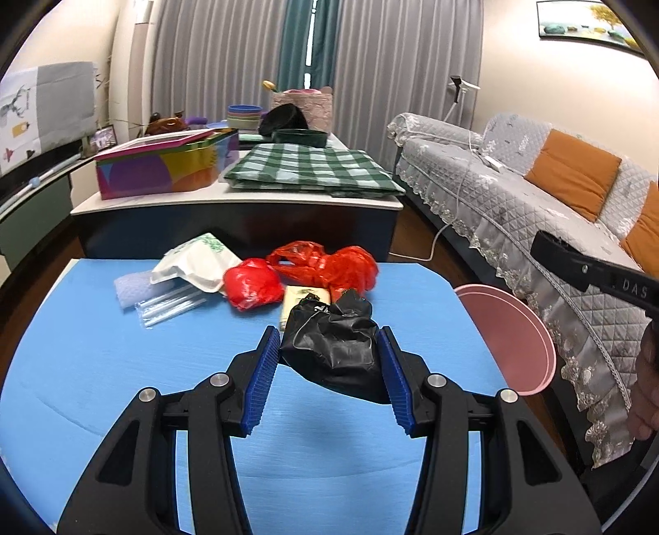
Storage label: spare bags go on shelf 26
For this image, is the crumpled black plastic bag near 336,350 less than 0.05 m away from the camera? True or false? false
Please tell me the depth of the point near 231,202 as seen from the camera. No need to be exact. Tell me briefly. Roughly 0.32 m.
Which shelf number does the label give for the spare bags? The label says the spare bags go on shelf 26.
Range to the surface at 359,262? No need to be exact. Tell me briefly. Looks like 0.27 m.
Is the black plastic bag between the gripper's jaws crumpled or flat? Crumpled
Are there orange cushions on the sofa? Yes, there are
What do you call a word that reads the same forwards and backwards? A word that reads the same in both directions is called a palindrome.
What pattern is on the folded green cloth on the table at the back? A checked pattern
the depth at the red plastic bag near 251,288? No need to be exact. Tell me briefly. Close to 0.28 m.
